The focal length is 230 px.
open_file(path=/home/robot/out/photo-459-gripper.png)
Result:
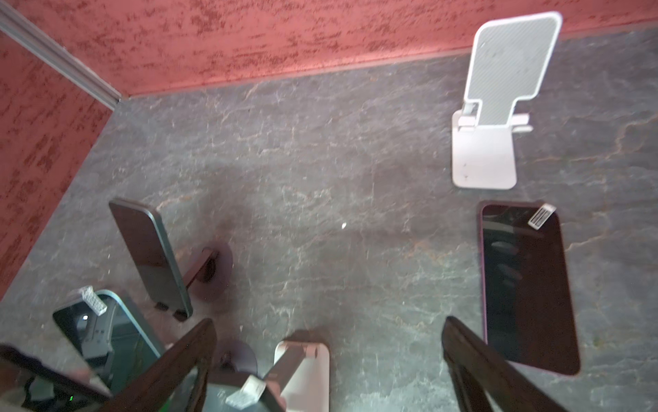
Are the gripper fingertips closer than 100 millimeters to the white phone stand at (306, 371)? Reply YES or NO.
NO
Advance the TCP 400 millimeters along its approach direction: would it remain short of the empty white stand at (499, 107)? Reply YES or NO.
NO
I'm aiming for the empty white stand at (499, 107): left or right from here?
Right
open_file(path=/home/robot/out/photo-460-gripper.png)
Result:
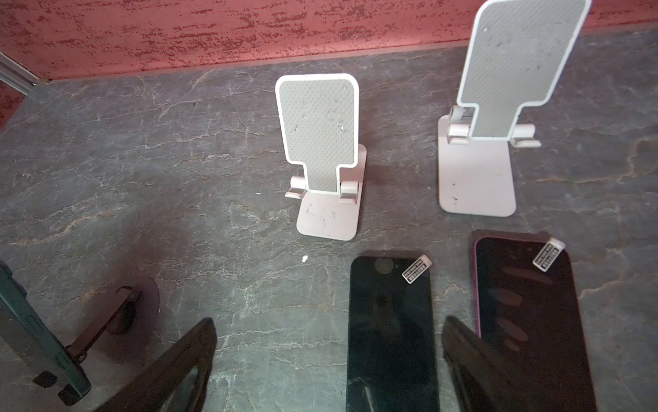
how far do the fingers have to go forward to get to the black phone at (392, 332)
Approximately 68 millimeters
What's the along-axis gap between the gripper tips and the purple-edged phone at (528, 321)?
Approximately 60 millimeters
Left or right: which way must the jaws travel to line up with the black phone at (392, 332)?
Right
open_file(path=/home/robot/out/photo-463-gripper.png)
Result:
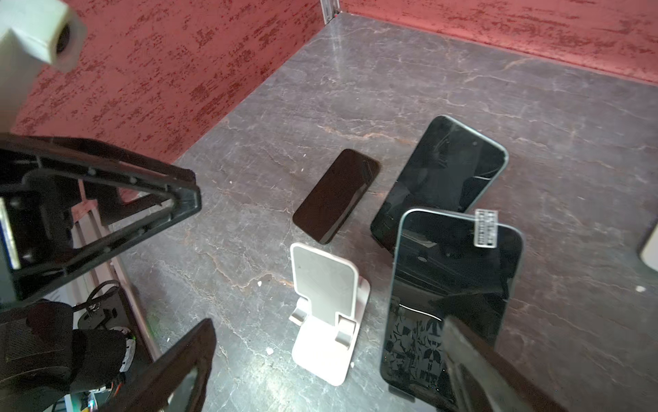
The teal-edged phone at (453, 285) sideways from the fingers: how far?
Right: 88 millimeters
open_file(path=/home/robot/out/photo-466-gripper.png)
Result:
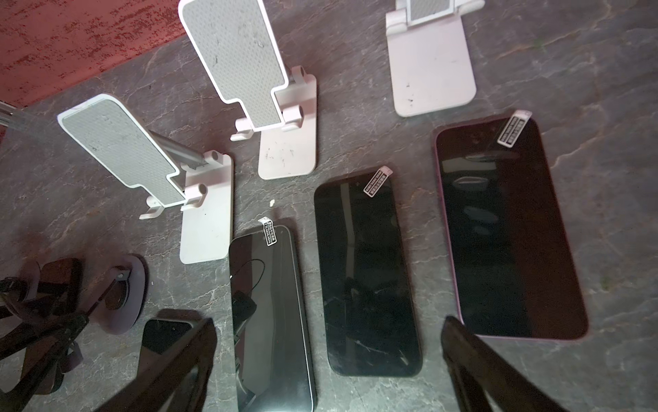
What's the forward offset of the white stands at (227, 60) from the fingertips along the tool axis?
Approximately 147 millimeters
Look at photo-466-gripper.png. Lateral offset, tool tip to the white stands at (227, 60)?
Left: 73 millimeters
